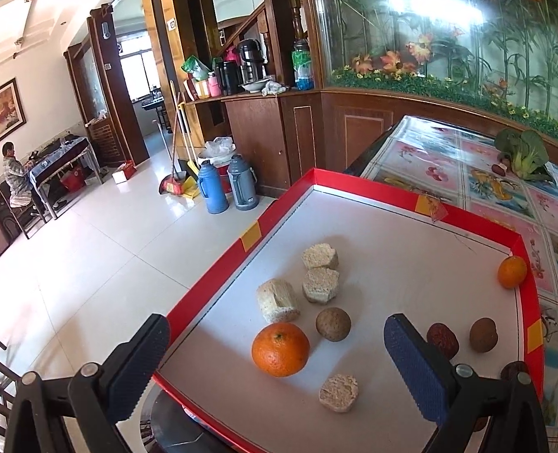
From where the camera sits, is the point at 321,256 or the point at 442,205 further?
the point at 442,205

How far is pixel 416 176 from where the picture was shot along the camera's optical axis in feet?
1.07

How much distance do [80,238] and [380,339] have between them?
240.8 centimetres

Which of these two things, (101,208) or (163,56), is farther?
(101,208)

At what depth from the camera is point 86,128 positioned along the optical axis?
3.22 m

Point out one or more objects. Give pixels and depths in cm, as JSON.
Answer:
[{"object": "red-rimmed tray", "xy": [213, 274], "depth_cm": 17.9}]

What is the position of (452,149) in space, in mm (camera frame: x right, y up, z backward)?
(355, 166, -416)

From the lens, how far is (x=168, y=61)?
1540mm

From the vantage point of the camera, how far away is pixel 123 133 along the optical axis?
2706 millimetres

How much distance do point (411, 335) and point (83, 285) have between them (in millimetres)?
1822

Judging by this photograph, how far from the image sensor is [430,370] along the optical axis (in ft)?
0.21

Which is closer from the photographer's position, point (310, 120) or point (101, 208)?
point (310, 120)

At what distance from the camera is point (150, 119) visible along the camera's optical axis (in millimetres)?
3621

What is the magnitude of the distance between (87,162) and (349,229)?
3792 millimetres

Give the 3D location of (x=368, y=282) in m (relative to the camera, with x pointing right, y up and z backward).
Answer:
(0.070, -0.043, -0.186)

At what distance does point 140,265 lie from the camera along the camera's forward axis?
136.8 centimetres

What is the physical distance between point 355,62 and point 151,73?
465.6 cm

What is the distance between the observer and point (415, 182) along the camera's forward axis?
314mm
